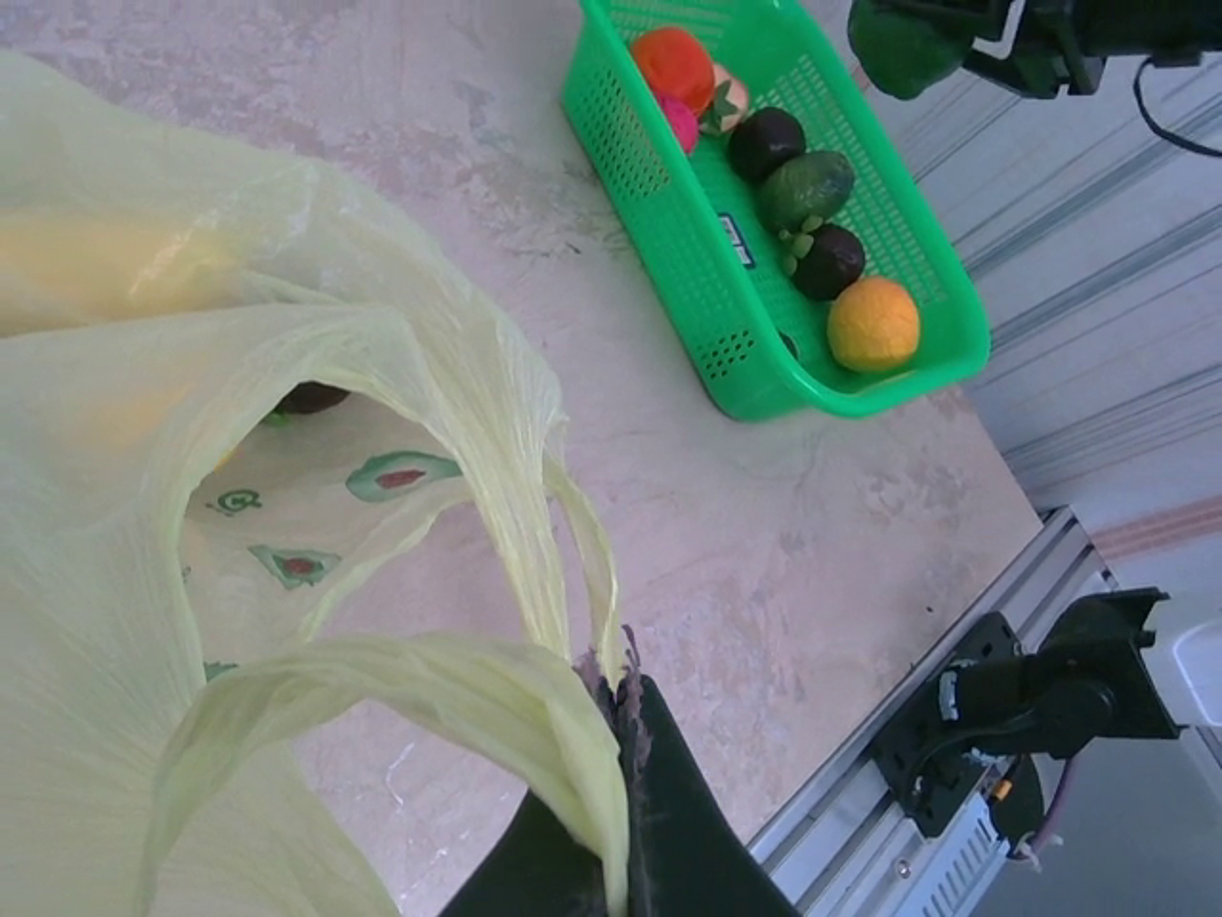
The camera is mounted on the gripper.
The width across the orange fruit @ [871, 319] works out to 6.8 centimeters.
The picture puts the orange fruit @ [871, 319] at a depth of 56.6 centimeters.
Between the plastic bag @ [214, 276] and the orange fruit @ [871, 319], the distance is 45.0 centimeters.
